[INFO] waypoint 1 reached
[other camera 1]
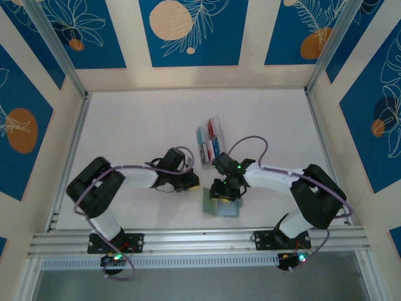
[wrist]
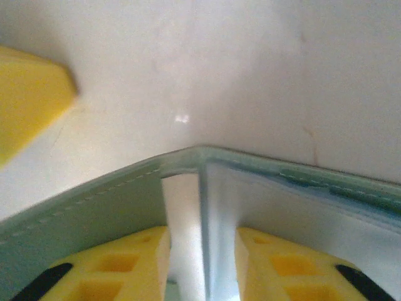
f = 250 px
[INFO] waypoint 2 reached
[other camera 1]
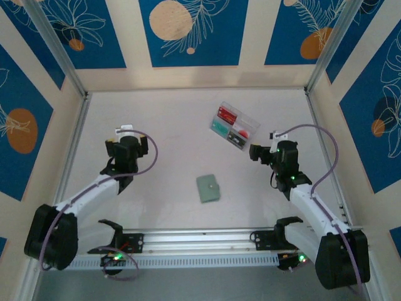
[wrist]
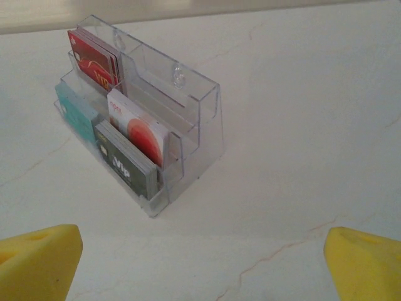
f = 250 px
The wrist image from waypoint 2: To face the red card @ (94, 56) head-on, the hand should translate 10.9 cm to the left and 4.6 cm up.
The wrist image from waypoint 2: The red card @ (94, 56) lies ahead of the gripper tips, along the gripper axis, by 19.4 cm.
